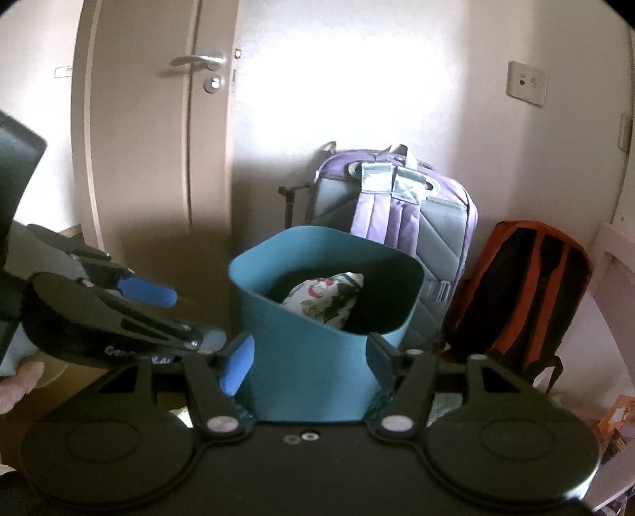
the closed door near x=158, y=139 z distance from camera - 0.74 m
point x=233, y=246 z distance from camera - 0.96 m
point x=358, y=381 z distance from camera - 0.31 m
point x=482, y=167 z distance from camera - 0.54 m
